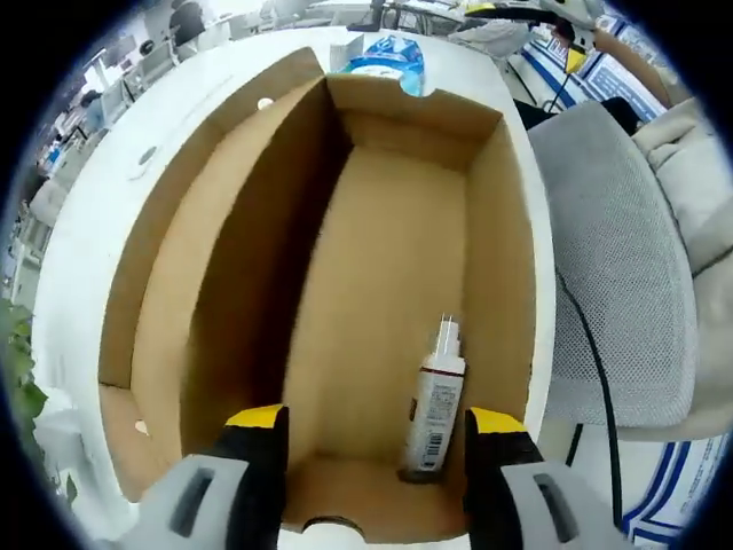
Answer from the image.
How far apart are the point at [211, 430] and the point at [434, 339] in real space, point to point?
around 0.152 m
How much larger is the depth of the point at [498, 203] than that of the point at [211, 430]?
around 0.058 m
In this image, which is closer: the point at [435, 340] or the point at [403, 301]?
the point at [435, 340]
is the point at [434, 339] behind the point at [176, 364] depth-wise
yes
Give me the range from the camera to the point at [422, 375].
around 0.153 m
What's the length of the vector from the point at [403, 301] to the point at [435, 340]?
around 0.041 m
